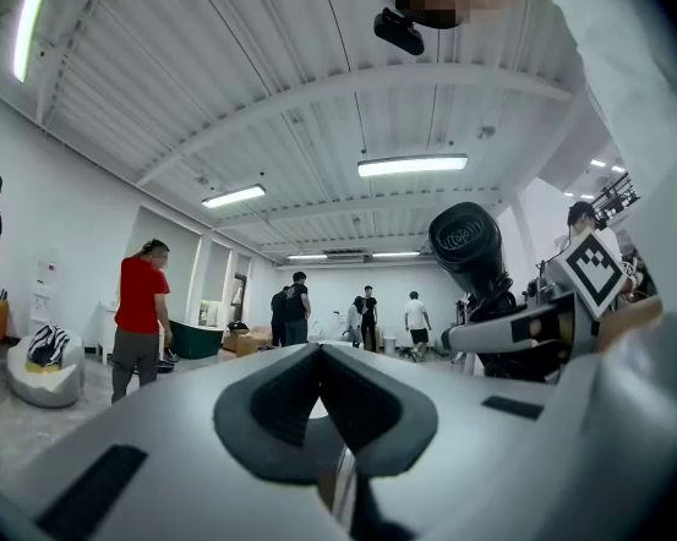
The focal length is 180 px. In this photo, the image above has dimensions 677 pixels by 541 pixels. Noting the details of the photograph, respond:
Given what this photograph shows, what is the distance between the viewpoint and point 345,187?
258.6 centimetres

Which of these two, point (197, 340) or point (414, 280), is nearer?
point (197, 340)

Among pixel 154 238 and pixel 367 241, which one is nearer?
pixel 154 238

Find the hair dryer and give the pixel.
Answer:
[470,247]

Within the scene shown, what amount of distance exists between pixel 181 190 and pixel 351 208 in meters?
2.936

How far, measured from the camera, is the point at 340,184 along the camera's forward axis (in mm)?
2501

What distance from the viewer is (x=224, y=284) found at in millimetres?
4162

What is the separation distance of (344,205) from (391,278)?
2.999 meters

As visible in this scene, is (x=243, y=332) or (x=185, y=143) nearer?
(x=185, y=143)

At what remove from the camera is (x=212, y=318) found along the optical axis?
392.4 centimetres

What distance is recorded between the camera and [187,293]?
3.092m

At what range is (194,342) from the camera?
99.71 inches

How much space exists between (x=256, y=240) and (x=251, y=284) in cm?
123.4

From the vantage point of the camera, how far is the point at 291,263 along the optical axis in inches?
207.11

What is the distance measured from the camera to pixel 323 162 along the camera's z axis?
2064 millimetres

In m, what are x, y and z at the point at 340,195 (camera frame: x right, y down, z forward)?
(0.052, -1.181, 2.762)

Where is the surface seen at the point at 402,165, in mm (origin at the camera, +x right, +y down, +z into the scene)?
(669, -1051, 1686)

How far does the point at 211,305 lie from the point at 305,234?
2.900 m
